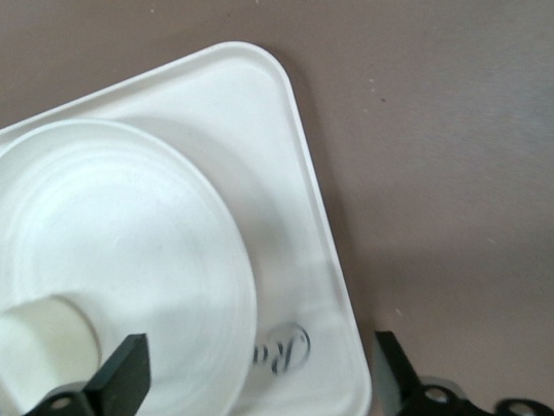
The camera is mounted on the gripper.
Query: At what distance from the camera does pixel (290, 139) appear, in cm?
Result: About 21.8cm.
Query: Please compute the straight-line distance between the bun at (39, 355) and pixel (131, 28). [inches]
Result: About 8.3in.
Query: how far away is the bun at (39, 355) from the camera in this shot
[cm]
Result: 25.3cm or so.
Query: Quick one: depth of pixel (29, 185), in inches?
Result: Close to 10.2in.
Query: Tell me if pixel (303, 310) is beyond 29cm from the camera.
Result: No.
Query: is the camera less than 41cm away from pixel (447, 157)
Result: Yes.
